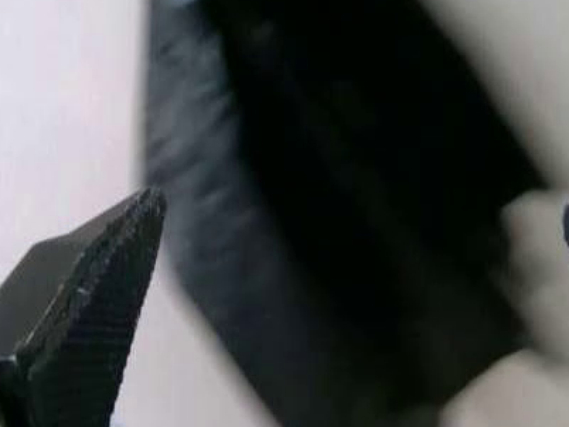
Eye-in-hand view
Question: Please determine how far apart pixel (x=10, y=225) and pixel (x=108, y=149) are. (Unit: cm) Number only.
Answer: 23.9

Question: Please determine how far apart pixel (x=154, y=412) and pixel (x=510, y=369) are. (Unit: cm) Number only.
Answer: 53.4

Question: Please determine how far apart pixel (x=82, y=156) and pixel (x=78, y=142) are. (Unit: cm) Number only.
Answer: 1.5

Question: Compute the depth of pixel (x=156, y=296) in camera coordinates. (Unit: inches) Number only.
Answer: 25.4

